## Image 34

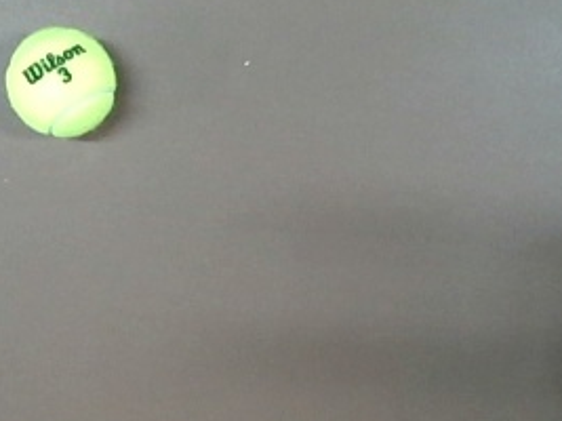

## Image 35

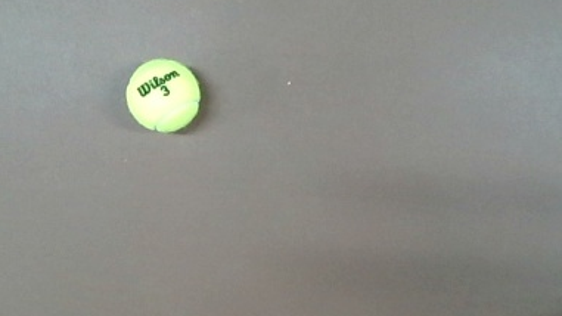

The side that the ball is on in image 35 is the left.
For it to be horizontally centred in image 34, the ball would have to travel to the right.
